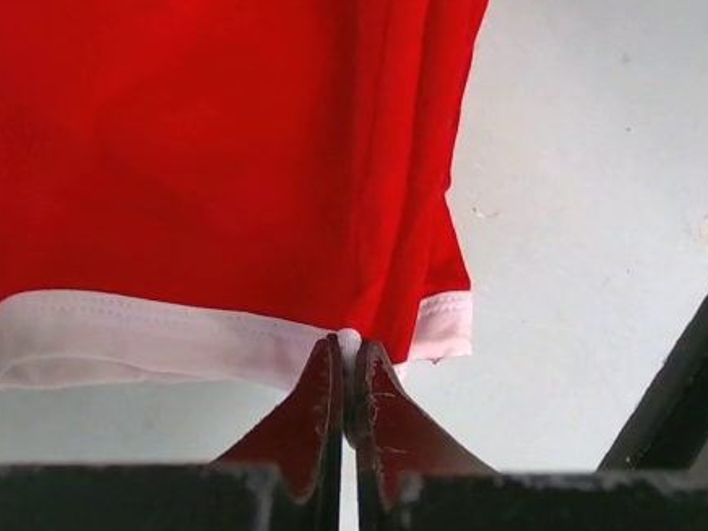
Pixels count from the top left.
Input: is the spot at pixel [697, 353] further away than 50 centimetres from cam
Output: No
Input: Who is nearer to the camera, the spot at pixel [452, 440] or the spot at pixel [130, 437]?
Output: The spot at pixel [452, 440] is closer to the camera.
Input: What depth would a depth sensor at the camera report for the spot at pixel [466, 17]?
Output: Around 18.6 centimetres.
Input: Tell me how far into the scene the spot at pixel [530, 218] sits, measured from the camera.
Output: I'd say 22.0 centimetres.
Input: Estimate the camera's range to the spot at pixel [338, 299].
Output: 18.4 centimetres from the camera.
